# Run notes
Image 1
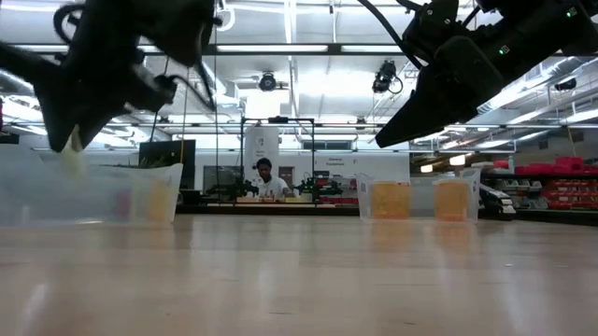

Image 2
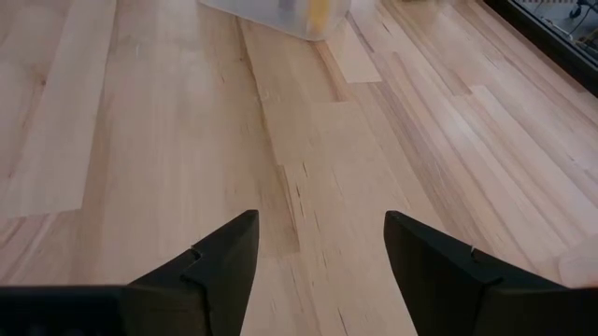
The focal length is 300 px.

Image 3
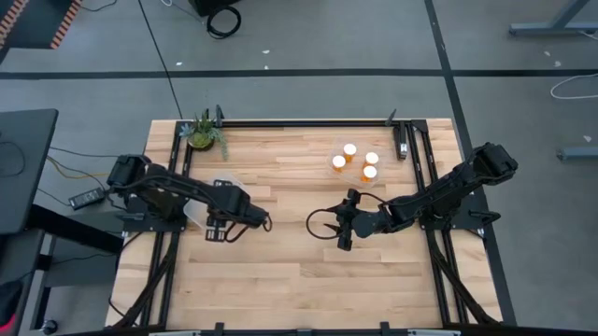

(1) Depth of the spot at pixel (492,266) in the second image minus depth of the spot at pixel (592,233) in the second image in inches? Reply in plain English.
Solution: -6.9 in.
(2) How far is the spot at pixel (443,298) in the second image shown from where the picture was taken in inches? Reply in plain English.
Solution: 2.8 in, roughly.
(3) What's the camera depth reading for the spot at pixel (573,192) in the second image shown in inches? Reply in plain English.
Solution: It's roughly 10.4 in from the lens.
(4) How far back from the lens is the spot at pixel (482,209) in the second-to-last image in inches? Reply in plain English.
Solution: Roughly 9.5 in from the viewpoint.
